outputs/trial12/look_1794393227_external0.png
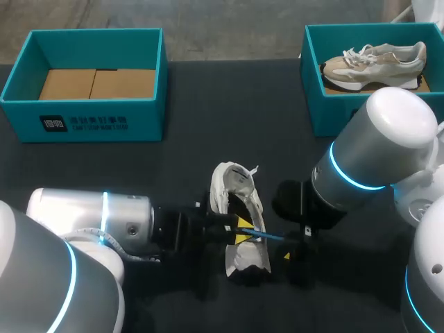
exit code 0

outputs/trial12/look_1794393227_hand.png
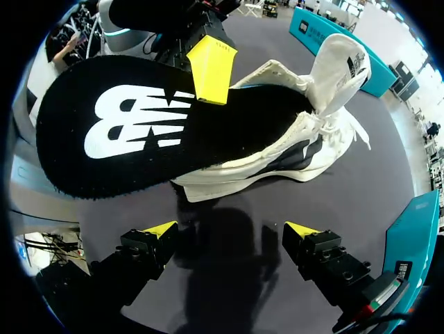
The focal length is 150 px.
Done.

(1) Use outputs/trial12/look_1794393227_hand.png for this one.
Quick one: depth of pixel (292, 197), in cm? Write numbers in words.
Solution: eighteen centimetres
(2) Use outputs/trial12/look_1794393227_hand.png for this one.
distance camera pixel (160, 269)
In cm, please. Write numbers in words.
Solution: seven centimetres
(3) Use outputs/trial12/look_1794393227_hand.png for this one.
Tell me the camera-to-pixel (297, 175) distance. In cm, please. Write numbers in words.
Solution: eighteen centimetres
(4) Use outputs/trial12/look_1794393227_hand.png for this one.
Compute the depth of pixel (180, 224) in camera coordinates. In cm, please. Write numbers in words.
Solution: seventeen centimetres
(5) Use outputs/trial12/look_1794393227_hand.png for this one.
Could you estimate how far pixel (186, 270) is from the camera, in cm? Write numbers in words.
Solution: fifteen centimetres
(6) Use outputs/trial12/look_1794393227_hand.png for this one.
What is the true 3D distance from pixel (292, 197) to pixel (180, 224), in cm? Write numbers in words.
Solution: fifteen centimetres
